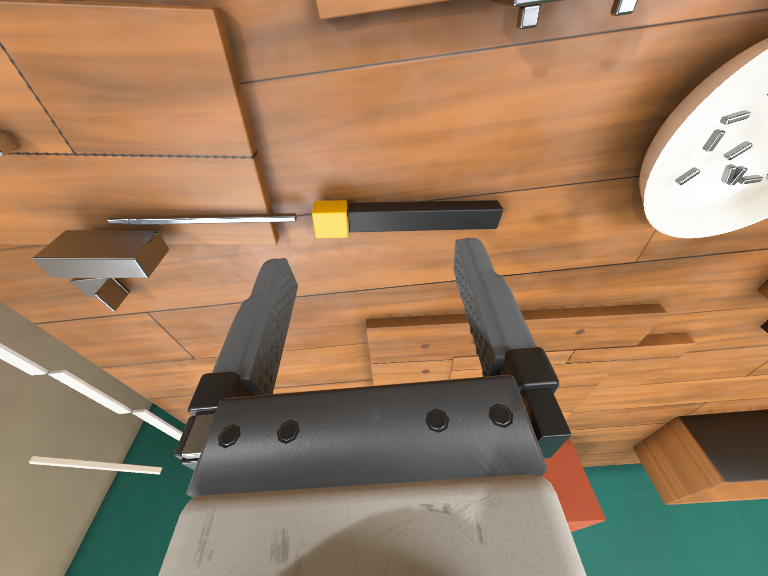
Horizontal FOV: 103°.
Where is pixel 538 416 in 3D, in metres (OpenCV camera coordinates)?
(0.036, 0.030, 0.071)

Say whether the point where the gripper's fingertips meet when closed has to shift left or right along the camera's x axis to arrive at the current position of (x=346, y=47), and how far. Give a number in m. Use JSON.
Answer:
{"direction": "left", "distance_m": 0.027}

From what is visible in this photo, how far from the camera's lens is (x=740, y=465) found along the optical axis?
0.79 m

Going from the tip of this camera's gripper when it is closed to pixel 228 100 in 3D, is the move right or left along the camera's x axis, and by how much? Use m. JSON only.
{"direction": "left", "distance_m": 0.132}

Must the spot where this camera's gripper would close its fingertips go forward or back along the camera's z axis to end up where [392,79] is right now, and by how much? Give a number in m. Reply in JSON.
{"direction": "forward", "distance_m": 0.147}

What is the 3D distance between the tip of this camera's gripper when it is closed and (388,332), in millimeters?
392

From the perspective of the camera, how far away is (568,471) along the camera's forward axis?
2.893 feet

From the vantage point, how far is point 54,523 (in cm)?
118.7

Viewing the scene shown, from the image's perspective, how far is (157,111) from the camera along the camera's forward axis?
0.27m

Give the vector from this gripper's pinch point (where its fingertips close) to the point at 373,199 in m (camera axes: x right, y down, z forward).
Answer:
(-0.007, -0.095, 0.231)

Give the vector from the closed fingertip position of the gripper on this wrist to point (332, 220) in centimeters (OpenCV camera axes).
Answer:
(-5.2, -6.4, 20.6)

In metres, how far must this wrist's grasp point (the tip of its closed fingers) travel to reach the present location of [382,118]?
0.23

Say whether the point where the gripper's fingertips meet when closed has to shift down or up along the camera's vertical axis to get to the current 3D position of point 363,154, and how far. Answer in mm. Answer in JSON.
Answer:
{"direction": "up", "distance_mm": 132}

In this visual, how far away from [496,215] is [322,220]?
20.1cm

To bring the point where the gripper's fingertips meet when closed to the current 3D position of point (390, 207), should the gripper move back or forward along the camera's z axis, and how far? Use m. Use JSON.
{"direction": "forward", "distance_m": 0.217}

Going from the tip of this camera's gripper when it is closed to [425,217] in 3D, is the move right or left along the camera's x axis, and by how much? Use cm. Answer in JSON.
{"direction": "right", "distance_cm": 5.3}

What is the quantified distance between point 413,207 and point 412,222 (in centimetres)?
1.7

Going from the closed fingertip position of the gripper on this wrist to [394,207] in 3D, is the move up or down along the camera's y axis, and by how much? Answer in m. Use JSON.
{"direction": "up", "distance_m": 0.081}

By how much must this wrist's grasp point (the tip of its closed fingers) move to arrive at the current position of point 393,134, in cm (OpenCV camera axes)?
(1.5, -14.6, 18.1)
